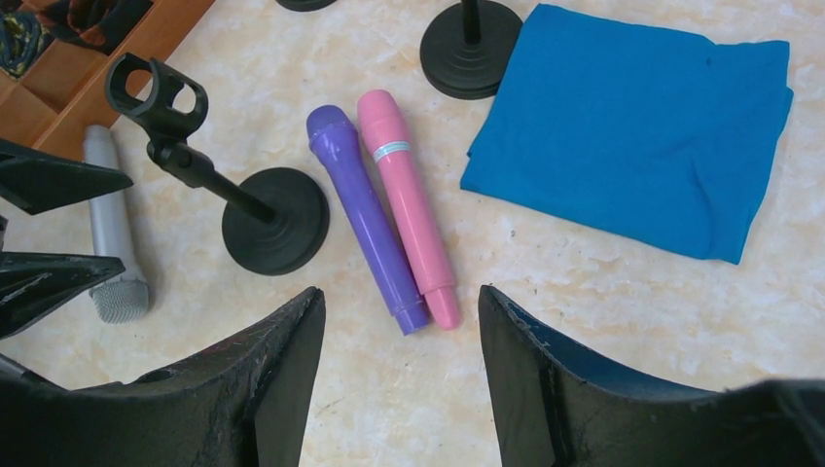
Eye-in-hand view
How big is the sideways gap from the hand to the blue cloth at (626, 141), and which way?
1) 196 mm left
2) 196 mm right
2) 196 mm right
State whether the pink microphone at (385, 133) appears left or right of the gripper.
1) right
2) left
2) left
How far forward must the end effector still travel before its fingertips draw even with the blue cloth?
1) 467 mm
2) 226 mm
2) 226 mm
left or right to line up w/ the purple microphone at (331, 128)?
1) right
2) left
2) left
Is the silver microphone at (119, 296) less than 190 mm away from the gripper tips or not?
1) Yes
2) No
2) No
Along the direction of approach, how far does the pink microphone at (385, 133) lie ahead of the tips?
1) 487 mm
2) 246 mm
2) 246 mm
how far forward along the gripper's axis is the purple microphone at (331, 128) relative to the finger tips
1) 506 mm
2) 1015 mm
3) 252 mm
4) 126 mm
3) 252 mm
